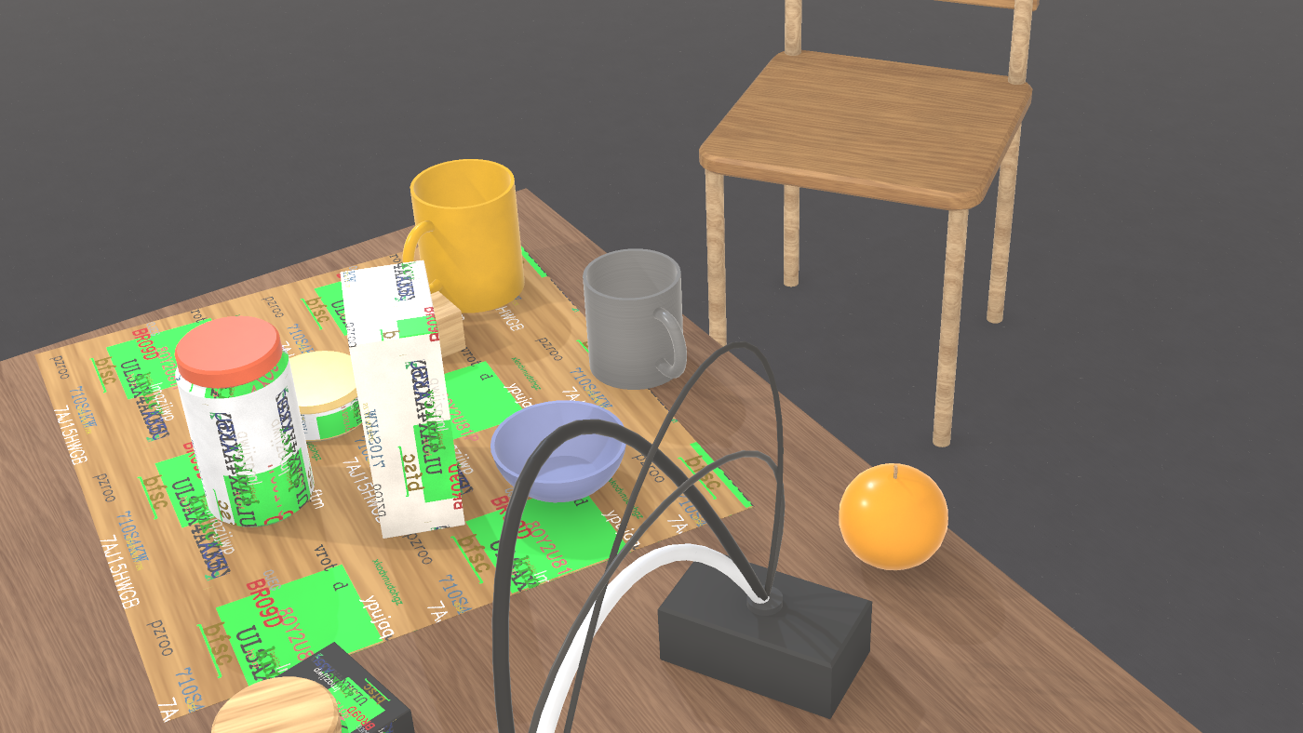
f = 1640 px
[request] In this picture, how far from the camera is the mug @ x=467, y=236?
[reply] 4.6ft
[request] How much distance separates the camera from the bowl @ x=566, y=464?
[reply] 4.1ft
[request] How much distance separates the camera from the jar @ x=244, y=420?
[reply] 3.8ft
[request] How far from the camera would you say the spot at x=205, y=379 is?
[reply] 3.7ft
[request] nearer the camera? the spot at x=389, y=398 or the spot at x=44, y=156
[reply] the spot at x=389, y=398
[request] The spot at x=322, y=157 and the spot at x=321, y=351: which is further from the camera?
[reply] the spot at x=322, y=157
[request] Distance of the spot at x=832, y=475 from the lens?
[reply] 4.1ft
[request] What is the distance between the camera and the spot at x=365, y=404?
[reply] 3.7ft
